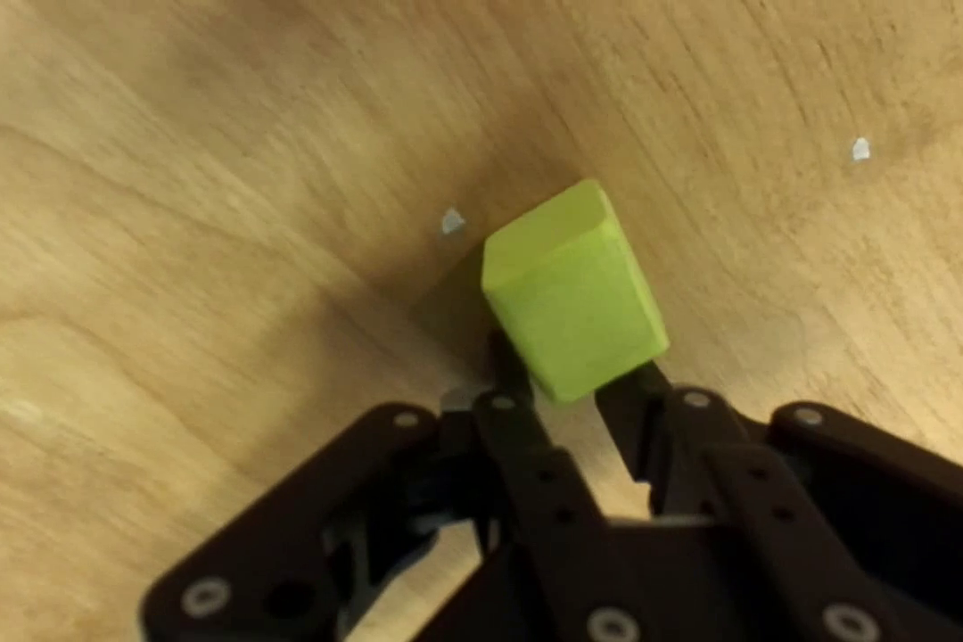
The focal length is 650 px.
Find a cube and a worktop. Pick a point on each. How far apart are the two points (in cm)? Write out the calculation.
Cube: pixel (576, 298), depth ~ 13.1 cm
Worktop: pixel (103, 222), depth ~ 14.6 cm
Difference across the image ~ 10.4 cm
Depth difference = 14.6 - 13.1 = 1.5 cm
Straight-line distance = sqrt(difference across the image**2 + depth difference**2) = sqrt(10.4**2 + 1.5**2) = 10.5 cm
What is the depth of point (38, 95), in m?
0.13
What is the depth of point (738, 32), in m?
0.14
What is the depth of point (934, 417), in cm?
19.5
